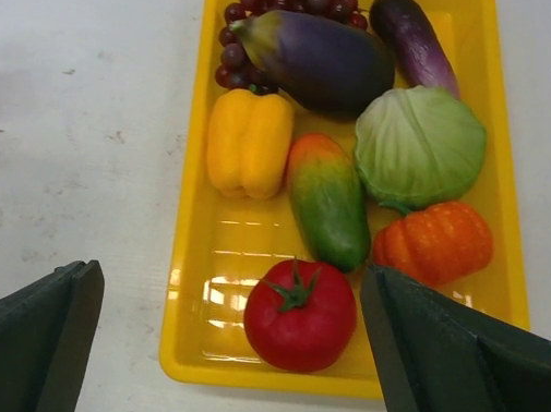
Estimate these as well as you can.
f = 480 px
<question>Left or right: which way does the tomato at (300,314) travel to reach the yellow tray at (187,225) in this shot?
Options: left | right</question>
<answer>left</answer>
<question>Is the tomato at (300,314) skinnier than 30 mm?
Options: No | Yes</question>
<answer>No</answer>
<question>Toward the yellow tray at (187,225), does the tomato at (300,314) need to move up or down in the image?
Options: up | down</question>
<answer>up</answer>
